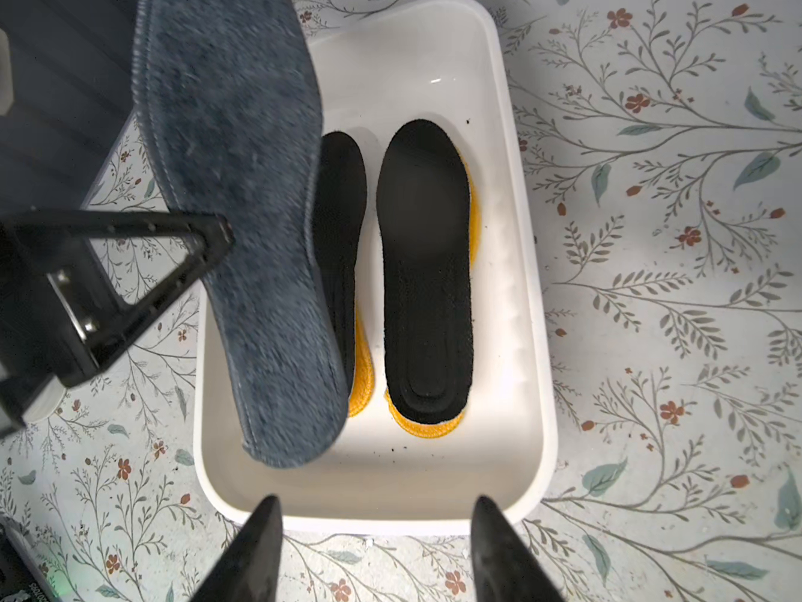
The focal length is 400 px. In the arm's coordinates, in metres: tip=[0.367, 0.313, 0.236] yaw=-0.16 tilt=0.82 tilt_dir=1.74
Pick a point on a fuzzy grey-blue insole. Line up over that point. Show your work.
Fuzzy grey-blue insole: at (233, 186)
Going straight down, the gripper lands at: (479, 457)
Error right in the image: about -0.094 m
Error up in the image: about 0.125 m
Image right, in the arm's axes = (cos(yaw), sin(yaw)) = (cos(-0.16), sin(-0.16)) = (0.987, -0.159)
Image up, in the arm's axes = (-sin(yaw), cos(yaw)) = (0.159, 0.987)
Move = error right * image right + error up * image up = -0.094 * (0.987, -0.159) + 0.125 * (0.159, 0.987) = (-0.073, 0.138) m
New position = tip + move = (0.367, 0.313) + (-0.073, 0.138) = (0.294, 0.451) m
Distance to move = sqrt((-0.073)^2 + 0.138^2) = 0.156 m
Lined up before moving (within 0.02 m)? 0.156 >= 0.02, so no
